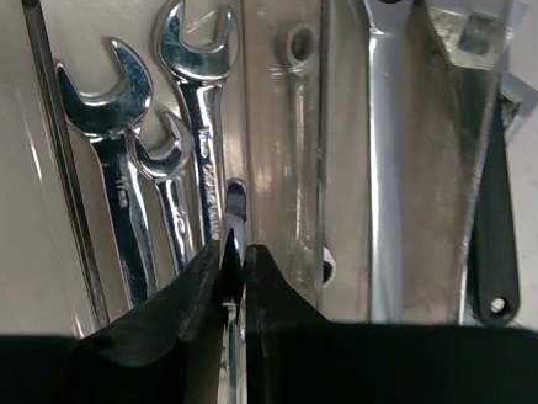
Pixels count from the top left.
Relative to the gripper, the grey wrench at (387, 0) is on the right.
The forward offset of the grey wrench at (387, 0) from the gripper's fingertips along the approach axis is 4.2 in.
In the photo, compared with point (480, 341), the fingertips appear higher.
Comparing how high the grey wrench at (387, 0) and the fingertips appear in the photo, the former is higher.
